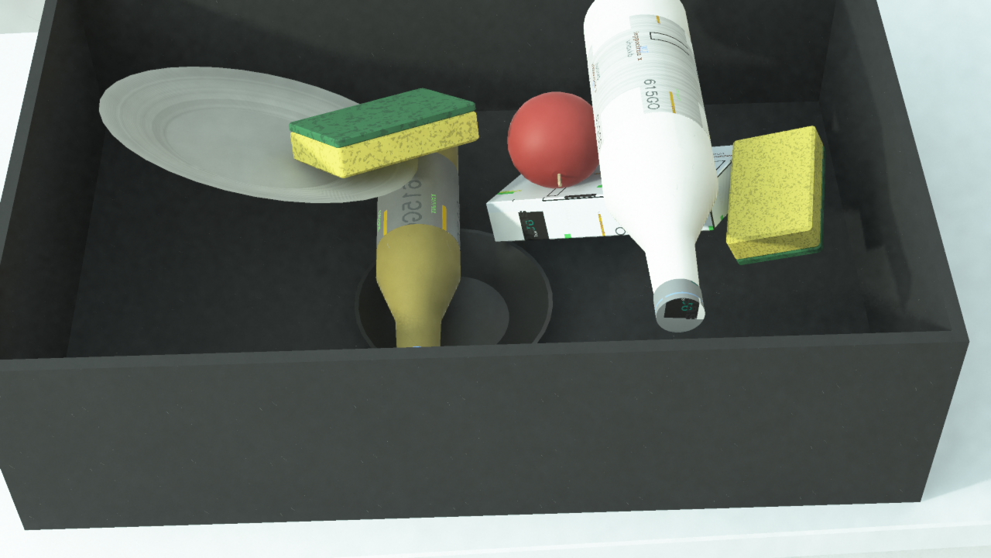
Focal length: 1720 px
What distance is the bottle at pixel (420, 249) from the camera at? Answer: The depth is 119.8 centimetres.
Work out how far the bottle at pixel (420, 249) is from the sponge at pixel (776, 196). Answer: I get 24.8 centimetres.
What's the camera's distance to the sponge at pixel (776, 196)? Answer: The depth is 117.6 centimetres.
